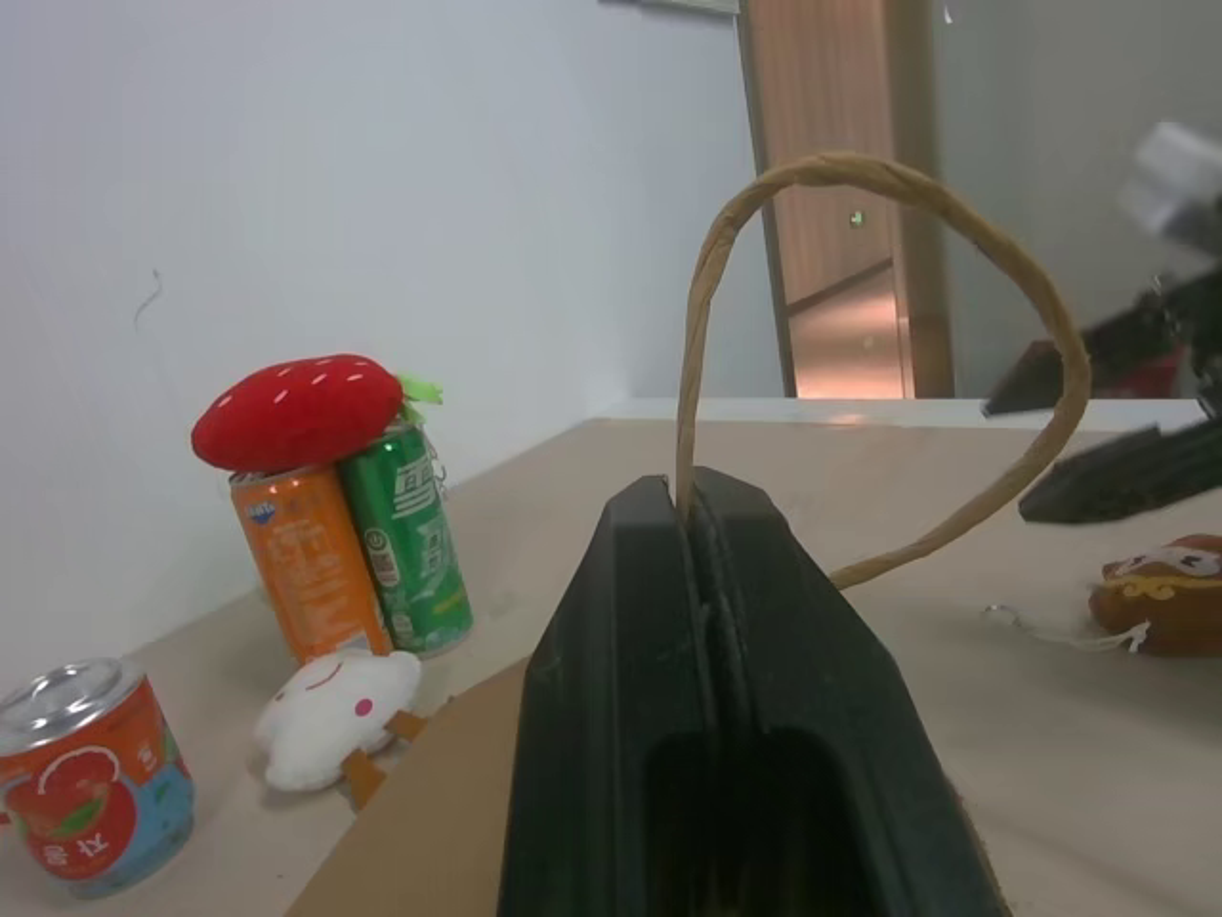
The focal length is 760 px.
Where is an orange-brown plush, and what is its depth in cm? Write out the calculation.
Pixel: (1169, 587)
Edge pixels: (1156, 549), (1156, 654)
Size in pixels = 654 - 549 = 105 px
Physical size ≈ 4.8 cm
Distance = focal length × physical size / size in pixels = 760 × 4.8 / 105 = 34.7 cm
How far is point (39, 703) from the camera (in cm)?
32.8
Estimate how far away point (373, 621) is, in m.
0.436
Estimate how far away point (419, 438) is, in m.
0.456
